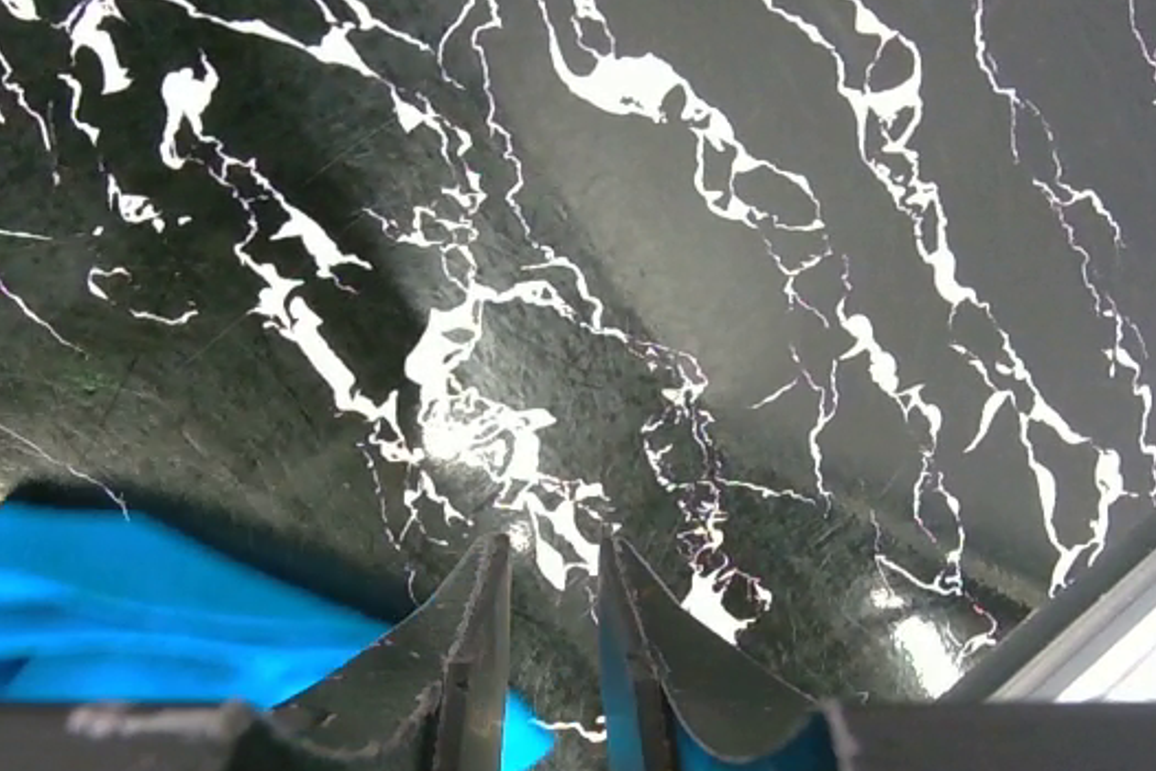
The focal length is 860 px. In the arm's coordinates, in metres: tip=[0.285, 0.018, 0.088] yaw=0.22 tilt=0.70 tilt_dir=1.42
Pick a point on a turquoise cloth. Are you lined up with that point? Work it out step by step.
Turquoise cloth: at (62, 605)
Where the gripper would land, going straight down: (467, 456)
Error right in the image ~ -0.091 m
Error up in the image ~ -0.019 m
Image right, in the arm's axes = (cos(yaw), sin(yaw)) = (cos(0.22), sin(0.22)) = (0.976, 0.218)
Image up, in the arm's axes = (-sin(yaw), cos(yaw)) = (-0.218, 0.976)
Move = error right * image right + error up * image up = -0.091 * (0.976, 0.218) + (-0.019) * (-0.218, 0.976) = (-0.085, -0.038) m
New position = tip + move = (0.285, 0.018) + (-0.085, -0.038) = (0.200, -0.020) m
Distance to move = sqrt((-0.085)**2 + (-0.038)**2) = 0.093 m
Lined up (within 0.02 m)? 0.093 >= 0.02, so no
